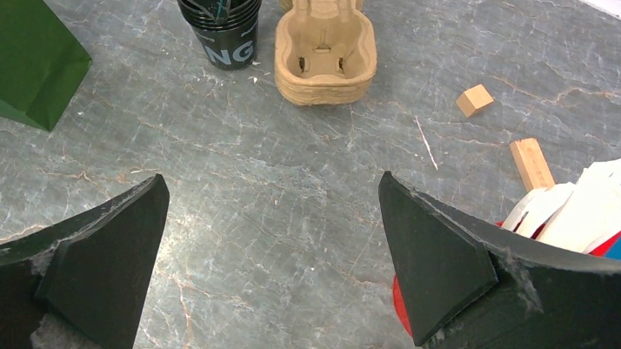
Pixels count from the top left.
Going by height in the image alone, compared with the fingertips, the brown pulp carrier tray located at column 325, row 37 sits higher.
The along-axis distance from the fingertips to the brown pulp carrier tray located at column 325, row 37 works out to 0.285 m.
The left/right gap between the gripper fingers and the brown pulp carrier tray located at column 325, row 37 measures 0.058 m right.
